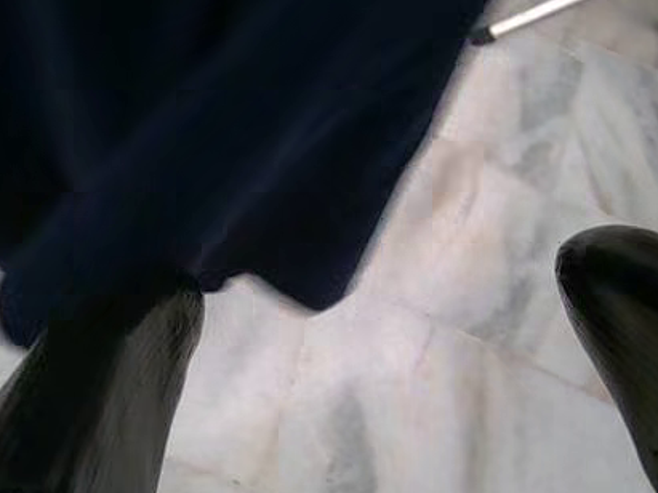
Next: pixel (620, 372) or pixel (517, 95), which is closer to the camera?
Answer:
Pixel (620, 372).
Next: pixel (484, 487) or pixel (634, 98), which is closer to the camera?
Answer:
Pixel (484, 487).
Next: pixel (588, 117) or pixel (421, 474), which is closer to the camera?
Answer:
Pixel (421, 474).
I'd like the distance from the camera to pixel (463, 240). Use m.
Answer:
Approx. 0.995 meters.
